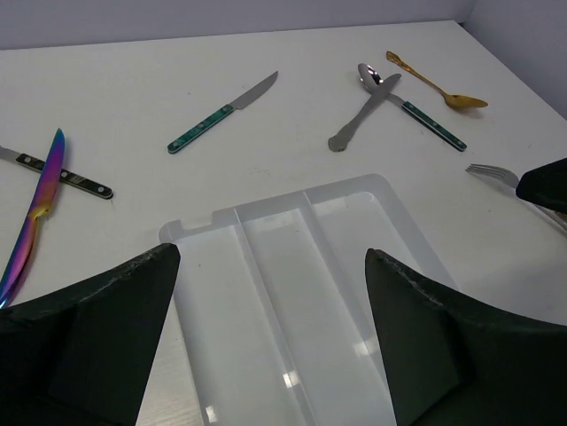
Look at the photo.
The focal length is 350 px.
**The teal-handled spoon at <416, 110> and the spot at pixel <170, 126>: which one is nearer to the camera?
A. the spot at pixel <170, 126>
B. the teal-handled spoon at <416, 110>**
A.

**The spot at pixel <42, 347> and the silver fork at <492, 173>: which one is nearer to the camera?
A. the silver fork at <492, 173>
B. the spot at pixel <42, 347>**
B.

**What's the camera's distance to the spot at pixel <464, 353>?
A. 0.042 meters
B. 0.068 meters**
B.

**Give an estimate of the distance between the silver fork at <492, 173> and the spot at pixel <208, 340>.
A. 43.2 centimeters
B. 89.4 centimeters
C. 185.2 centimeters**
A.

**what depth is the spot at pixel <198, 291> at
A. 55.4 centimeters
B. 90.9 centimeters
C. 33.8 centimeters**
C.

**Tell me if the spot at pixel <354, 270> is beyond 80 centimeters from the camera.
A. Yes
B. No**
B.

